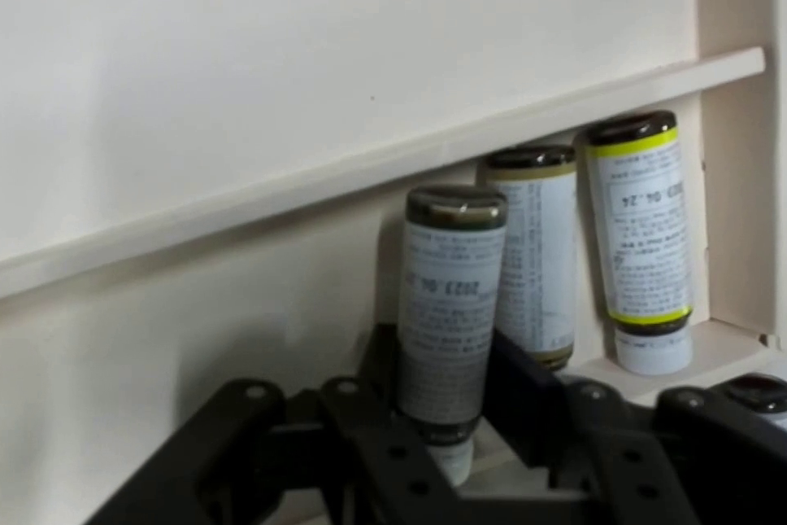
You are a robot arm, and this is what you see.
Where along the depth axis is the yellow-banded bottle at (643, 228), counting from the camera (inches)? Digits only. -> 6.7
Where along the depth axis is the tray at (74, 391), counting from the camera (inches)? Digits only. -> 6.7
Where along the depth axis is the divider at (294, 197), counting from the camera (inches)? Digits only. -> 5.7
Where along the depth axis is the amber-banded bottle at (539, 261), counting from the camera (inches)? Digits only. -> 6.5
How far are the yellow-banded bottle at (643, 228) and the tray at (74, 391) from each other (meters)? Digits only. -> 0.168
